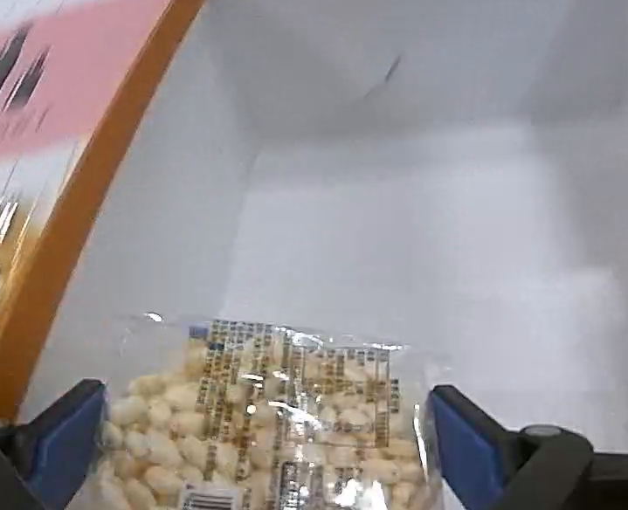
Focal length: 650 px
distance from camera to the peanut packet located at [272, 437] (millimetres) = 121
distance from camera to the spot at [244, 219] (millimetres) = 283
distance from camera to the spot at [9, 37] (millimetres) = 569
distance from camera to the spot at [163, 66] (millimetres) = 223
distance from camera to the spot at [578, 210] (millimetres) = 249
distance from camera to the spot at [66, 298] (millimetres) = 174
